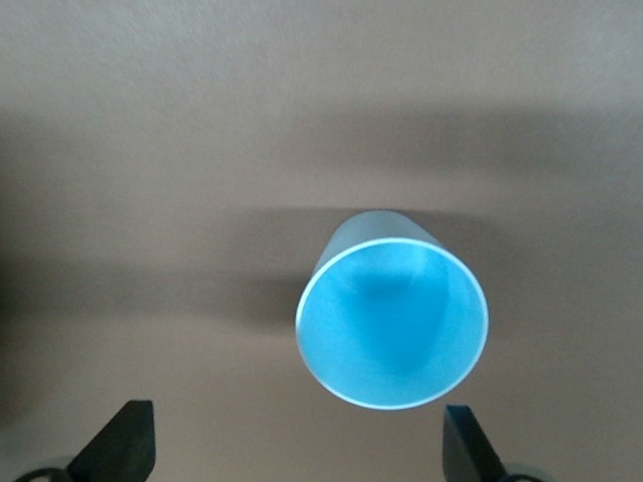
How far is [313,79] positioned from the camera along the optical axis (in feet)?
0.802

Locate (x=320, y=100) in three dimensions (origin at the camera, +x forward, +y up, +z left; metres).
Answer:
(0.248, 0.071, 0.000)

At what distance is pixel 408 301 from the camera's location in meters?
0.269

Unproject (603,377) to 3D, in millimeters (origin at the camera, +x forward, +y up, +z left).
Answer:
(292, -83, -171)

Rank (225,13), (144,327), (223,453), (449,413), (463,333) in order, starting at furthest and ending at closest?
1. (223,453)
2. (144,327)
3. (225,13)
4. (463,333)
5. (449,413)

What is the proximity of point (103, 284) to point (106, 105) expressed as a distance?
100 mm

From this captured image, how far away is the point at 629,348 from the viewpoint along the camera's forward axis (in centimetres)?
28.5

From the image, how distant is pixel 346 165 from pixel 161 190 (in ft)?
0.328

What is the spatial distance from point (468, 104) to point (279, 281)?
13.9cm

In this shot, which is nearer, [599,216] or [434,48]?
[434,48]

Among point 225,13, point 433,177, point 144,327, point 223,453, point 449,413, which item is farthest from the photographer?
point 223,453

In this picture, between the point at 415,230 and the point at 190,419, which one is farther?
the point at 190,419

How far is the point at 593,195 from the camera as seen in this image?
25.7 cm

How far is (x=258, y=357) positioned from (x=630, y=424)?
0.237 metres

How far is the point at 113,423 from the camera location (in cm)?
13.3

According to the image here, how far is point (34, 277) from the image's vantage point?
0.930 ft

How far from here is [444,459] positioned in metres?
0.147

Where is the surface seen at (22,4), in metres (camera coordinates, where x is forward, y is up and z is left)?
(0.238, 0.114, 0.144)

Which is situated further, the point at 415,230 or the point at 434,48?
the point at 434,48

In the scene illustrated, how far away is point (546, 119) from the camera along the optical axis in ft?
0.808

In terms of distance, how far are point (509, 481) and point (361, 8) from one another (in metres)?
0.209

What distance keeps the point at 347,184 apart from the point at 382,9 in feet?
0.283

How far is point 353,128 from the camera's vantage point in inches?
9.90
